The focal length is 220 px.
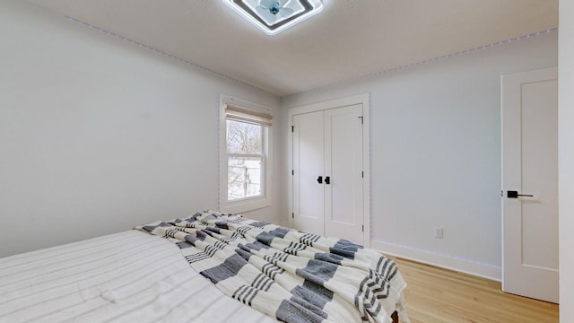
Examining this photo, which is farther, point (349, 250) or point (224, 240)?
point (224, 240)

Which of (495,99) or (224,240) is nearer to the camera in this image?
(224,240)

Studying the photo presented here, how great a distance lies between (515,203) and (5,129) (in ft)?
13.5

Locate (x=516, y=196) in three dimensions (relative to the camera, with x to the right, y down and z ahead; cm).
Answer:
(207, 32, 203)

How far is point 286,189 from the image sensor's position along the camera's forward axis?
3.87 metres

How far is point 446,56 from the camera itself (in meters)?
2.50

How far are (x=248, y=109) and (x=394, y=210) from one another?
242 centimetres

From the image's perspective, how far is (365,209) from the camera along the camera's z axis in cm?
307

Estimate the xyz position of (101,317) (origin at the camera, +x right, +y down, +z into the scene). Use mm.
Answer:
(-681, 572, 825)

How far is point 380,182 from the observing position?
9.71 feet

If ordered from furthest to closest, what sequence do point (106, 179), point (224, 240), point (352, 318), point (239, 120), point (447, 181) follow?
point (239, 120), point (447, 181), point (106, 179), point (224, 240), point (352, 318)

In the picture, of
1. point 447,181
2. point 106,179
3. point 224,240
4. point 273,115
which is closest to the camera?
point 224,240

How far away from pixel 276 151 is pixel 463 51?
8.89 feet

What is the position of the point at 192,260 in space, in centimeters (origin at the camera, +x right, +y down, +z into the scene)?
(-54, 57, 128)

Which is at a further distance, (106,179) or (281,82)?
(281,82)

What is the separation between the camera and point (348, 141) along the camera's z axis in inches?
127

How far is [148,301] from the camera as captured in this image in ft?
3.00

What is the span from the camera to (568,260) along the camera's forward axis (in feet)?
4.00

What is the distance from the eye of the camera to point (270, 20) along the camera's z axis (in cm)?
186

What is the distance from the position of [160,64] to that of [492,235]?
387 cm

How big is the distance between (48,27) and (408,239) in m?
4.01

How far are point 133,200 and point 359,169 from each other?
269 centimetres

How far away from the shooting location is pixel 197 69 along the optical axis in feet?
8.91
